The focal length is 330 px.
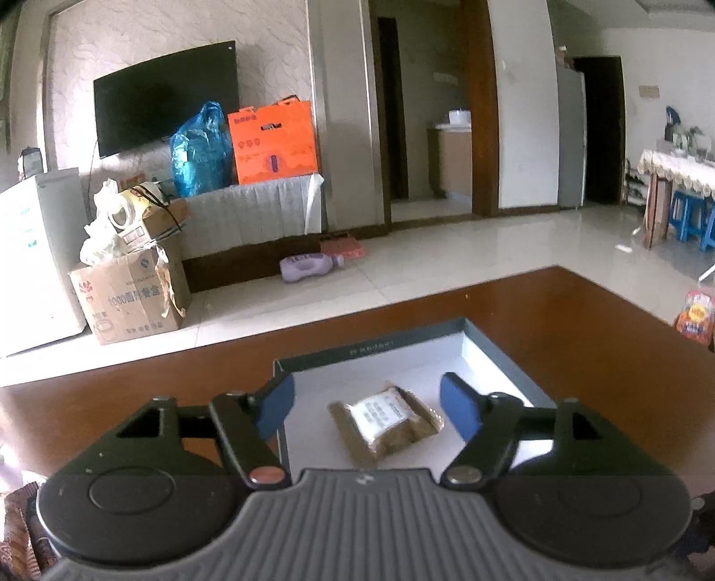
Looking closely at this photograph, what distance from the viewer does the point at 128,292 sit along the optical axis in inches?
44.46

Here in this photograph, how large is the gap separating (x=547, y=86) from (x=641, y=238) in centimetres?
155.1

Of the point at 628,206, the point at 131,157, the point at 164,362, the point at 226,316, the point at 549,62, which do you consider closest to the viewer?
the point at 164,362

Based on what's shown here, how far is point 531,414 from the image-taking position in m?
0.085

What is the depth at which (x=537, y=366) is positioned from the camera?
0.277 metres

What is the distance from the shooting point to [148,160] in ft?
5.115

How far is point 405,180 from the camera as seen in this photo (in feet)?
11.127

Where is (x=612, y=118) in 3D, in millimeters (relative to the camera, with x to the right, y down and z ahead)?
(2991, -2168, 2726)

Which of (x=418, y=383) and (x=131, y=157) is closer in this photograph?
(x=418, y=383)

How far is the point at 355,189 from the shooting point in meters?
2.052

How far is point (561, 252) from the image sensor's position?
70.00 inches

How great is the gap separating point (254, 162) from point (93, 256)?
2.907 feet

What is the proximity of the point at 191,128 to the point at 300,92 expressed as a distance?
720 millimetres

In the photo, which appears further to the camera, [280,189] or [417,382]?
[280,189]

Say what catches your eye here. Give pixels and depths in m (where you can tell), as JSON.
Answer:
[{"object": "white label", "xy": [387, 418], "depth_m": 0.207}, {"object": "red snack bag", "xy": [695, 313]}]

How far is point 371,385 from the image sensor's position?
0.266m

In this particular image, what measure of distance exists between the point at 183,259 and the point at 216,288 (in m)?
0.236

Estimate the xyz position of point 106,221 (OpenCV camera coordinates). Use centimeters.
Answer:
(-110.4, -32.8, 107.7)
